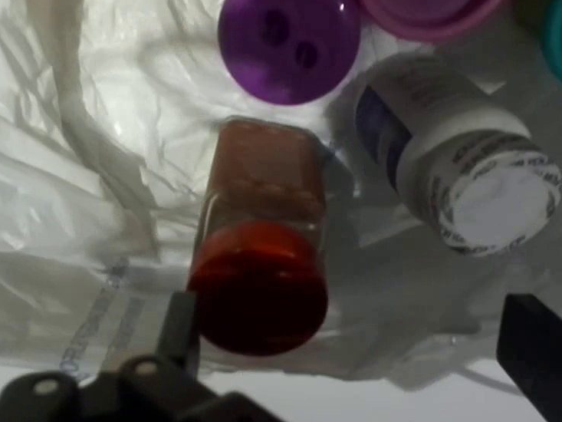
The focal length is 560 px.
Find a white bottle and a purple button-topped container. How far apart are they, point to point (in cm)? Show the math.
White bottle: at (466, 163), depth ≈ 16.8 cm
Purple button-topped container: at (289, 31), depth ≈ 17.5 cm
Gap across the image ≈ 6.7 cm
Depth gap = 17.5 − 16.8 = 0.7 cm
Straight-line distance = √(gap across the image² + depth gap²) = √(6.7² + 0.7²) = 6.7 cm
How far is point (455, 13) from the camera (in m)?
0.178
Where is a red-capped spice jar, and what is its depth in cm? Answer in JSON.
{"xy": [263, 217], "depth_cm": 17.8}
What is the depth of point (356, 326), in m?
0.203
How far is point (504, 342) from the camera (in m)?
0.157
